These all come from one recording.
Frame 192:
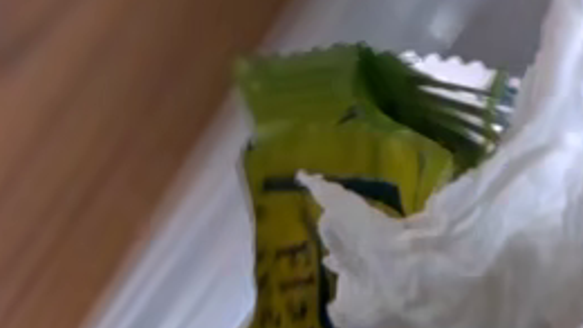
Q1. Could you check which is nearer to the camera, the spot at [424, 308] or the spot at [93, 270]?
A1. The spot at [424, 308].

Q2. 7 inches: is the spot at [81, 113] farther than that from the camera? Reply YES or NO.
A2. YES.

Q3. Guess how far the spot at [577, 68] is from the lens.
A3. 3.2 inches.

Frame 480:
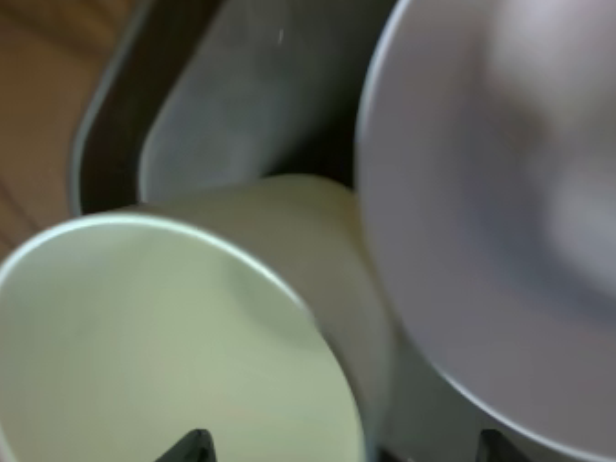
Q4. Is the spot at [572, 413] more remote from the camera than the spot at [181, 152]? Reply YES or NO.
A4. NO.

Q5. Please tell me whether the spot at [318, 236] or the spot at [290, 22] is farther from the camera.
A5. The spot at [290, 22].

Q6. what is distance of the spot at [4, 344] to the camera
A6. 4.5 inches.

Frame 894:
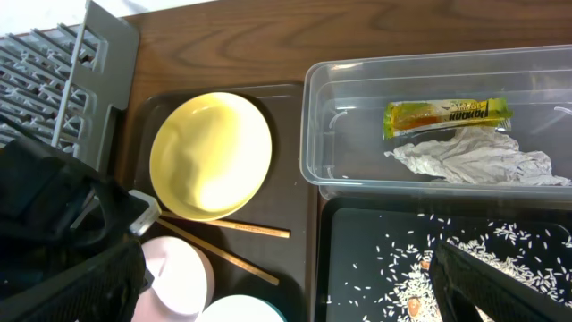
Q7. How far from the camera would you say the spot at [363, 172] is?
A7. 14.3 inches.

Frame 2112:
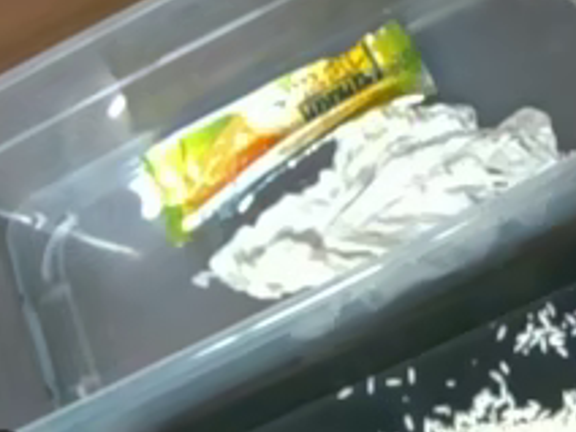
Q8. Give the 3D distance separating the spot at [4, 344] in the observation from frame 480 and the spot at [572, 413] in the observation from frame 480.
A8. 4.6 inches.

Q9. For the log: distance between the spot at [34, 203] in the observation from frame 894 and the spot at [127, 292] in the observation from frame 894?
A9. 7.6 inches.

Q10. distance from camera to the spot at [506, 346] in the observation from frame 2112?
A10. 14.2 inches.

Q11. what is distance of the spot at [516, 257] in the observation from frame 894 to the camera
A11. 12.0 inches.

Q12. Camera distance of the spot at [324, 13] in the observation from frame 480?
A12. 6.1 inches.

